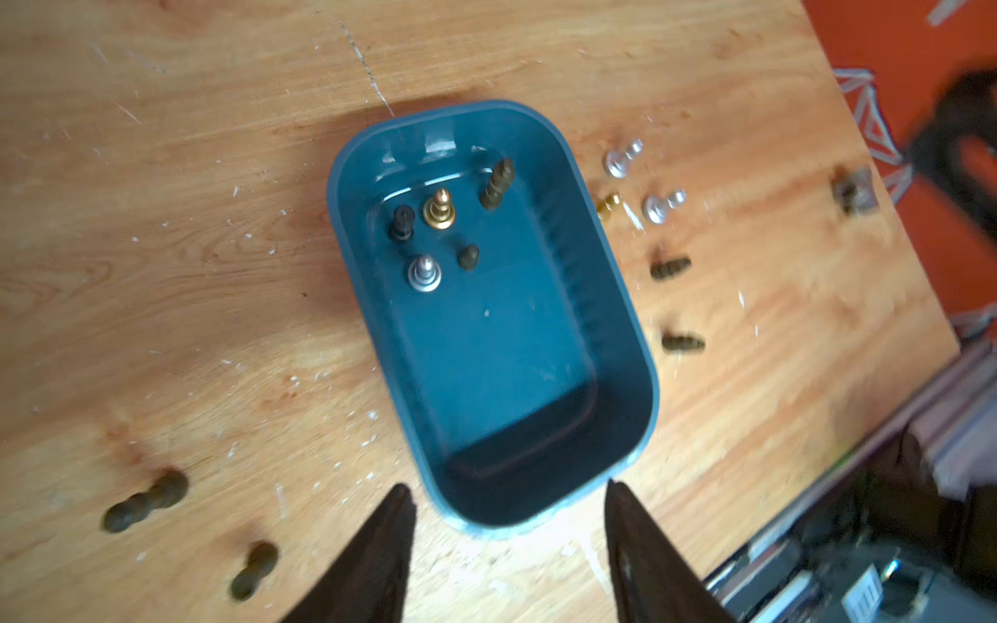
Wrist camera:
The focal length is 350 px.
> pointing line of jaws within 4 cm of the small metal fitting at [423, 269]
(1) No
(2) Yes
1
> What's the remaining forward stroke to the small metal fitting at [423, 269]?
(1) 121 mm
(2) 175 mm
2
